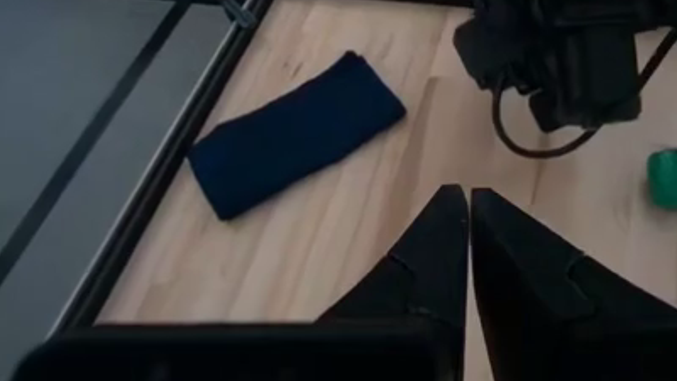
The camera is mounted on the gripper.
How far does the dark blue cloth at [280, 143] extend at its longest? Answer: 8.8 inches
